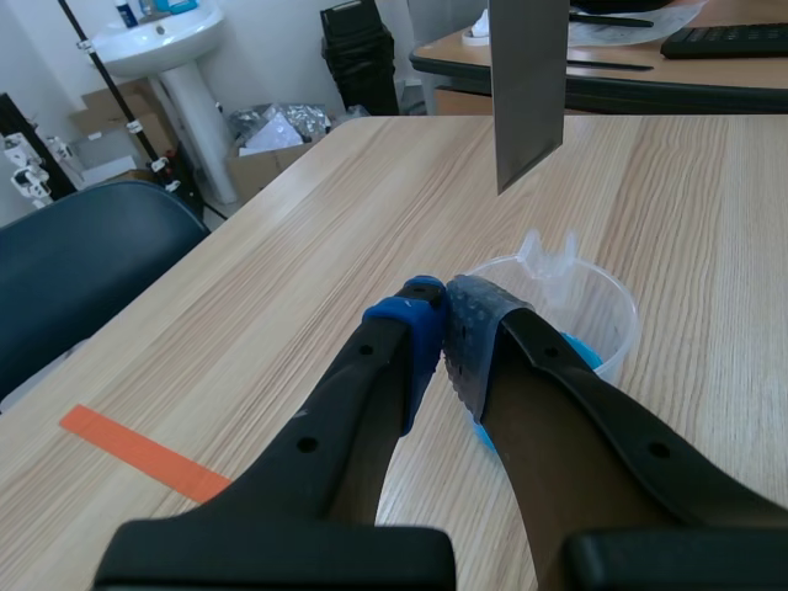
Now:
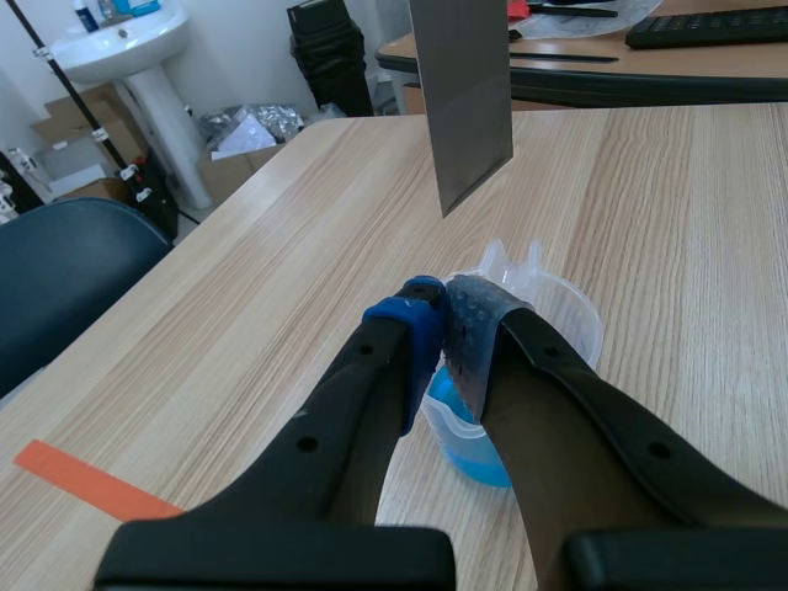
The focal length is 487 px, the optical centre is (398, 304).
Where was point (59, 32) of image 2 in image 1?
[100, 26]
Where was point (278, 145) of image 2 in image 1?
[306, 144]
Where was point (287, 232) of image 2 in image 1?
[321, 222]
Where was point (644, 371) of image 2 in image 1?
[672, 365]
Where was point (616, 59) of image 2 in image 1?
[650, 68]
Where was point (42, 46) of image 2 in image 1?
[85, 39]
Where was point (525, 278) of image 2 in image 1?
[560, 267]
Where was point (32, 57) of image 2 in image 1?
[75, 49]
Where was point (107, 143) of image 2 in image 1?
[141, 135]
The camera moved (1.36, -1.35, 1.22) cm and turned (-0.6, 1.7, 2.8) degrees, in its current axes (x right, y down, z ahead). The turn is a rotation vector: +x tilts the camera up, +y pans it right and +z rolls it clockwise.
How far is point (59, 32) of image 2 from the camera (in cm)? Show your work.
Match in image 1: (100, 26)
Lens distortion: small
With the camera's turn undone = (100, 26) rotated by (0.6, -1.7, -2.8) degrees = (64, 29)
Parallax in x = 64 - 59 = 5 px, too small to triangulate
Estimated depth ≈ 198.1 cm
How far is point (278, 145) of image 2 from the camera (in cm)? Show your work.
Match in image 1: (306, 144)
Lens distortion: small
With the camera's turn undone = (306, 144) rotated by (0.6, -1.7, -2.8) degrees = (283, 142)
Parallax in x = 283 - 278 = 5 px, too small to triangulate
Estimated depth ≈ 205.5 cm
